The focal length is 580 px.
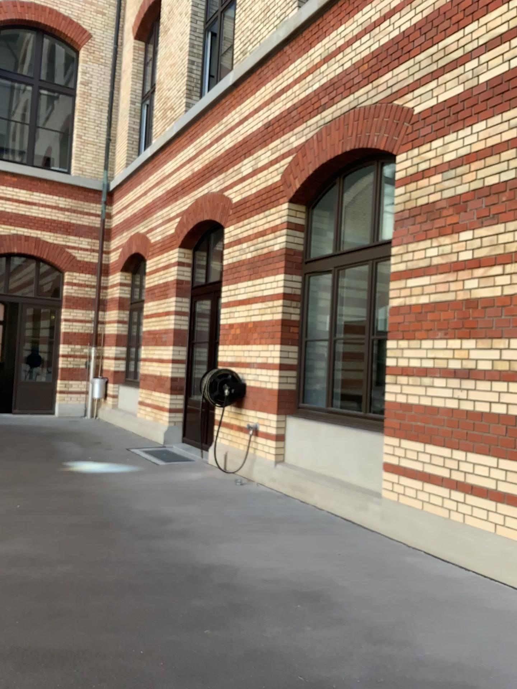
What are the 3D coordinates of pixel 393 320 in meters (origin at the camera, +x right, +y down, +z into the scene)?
(1.11, -0.18, 4.80)

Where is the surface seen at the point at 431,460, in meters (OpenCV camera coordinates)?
(1.28, 0.88, 4.32)

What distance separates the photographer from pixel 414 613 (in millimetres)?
3182

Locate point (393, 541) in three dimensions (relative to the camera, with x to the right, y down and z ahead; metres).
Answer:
(1.03, 1.54, 4.48)

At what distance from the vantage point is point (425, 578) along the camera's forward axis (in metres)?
3.69

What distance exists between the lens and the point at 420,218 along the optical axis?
15.1 ft

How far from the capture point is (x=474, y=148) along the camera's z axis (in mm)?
4152

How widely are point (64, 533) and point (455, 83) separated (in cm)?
449

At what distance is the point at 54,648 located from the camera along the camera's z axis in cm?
274

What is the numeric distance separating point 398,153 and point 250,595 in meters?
3.62

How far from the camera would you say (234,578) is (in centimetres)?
362

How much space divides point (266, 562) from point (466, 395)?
181 cm

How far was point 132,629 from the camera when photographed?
115 inches

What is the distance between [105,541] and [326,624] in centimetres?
190

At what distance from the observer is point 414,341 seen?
15.0ft

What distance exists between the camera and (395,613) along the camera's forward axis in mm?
3178
